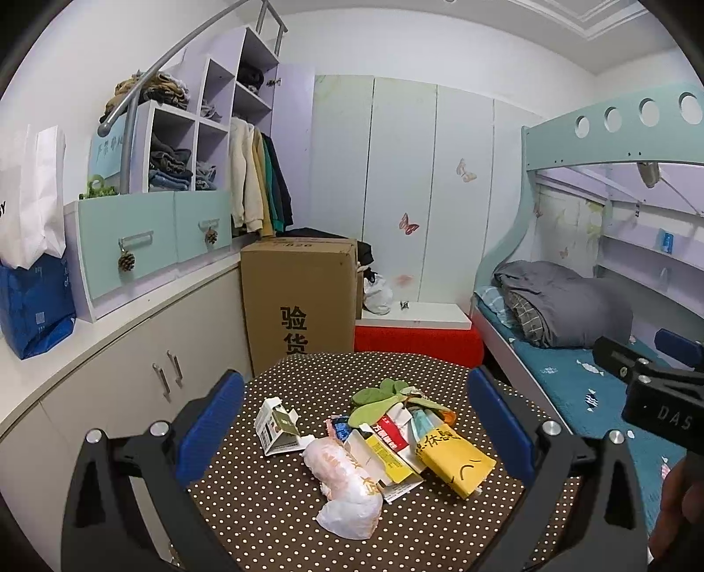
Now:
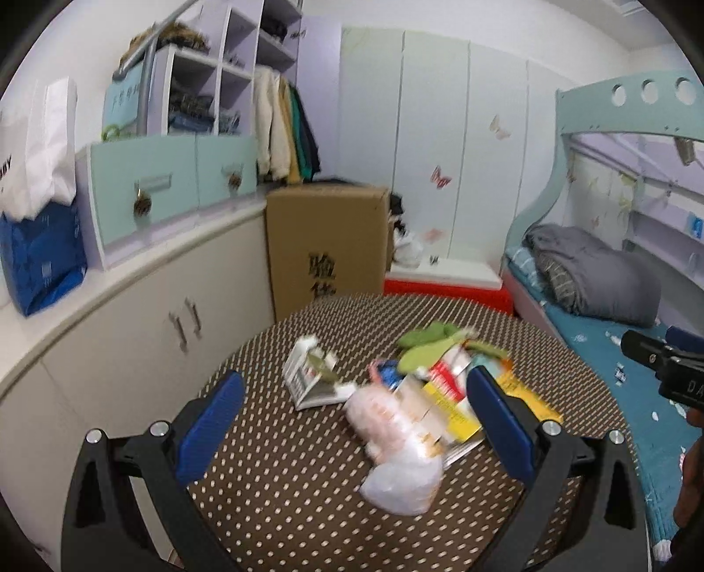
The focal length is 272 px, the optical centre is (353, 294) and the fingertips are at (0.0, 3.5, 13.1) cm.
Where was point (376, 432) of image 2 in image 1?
[326, 475]
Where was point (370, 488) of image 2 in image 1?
[323, 518]
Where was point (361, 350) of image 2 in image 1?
[320, 406]
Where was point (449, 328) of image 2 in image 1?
[398, 385]
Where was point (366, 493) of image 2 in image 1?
[321, 522]
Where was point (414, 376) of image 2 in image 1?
[360, 430]
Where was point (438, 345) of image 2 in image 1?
[385, 402]
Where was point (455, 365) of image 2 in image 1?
[399, 419]
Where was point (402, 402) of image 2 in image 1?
[348, 452]
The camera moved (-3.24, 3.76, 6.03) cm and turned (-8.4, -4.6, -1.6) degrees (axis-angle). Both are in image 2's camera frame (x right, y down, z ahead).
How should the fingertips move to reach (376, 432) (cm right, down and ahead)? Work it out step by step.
Match in image 1: (326, 475)
Lens distortion: too large to triangulate
Depth by eye ≈ 21.0 cm
Right of the camera ≈ 2.0 cm
Down from the camera ≈ 11.8 cm
From the fingertips = (right, down, depth) - fingertips = (2.0, 11.8, 21.0) - (0.0, 3.5, 13.1) = (2.0, 8.3, 7.9) cm
Between the fingers? no
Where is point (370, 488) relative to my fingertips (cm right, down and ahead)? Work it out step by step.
Match in image 1: (323, 518)
Lens distortion: too large to triangulate
Depth by eye ≈ 18.0 cm
Right of the camera ≈ 1.4 cm
Down from the camera ≈ 15.9 cm
From the fingertips = (right, down, depth) - fingertips = (1.4, 15.9, 18.0) - (0.0, 3.5, 13.1) = (1.4, 12.4, 4.9) cm
Between the fingers? no
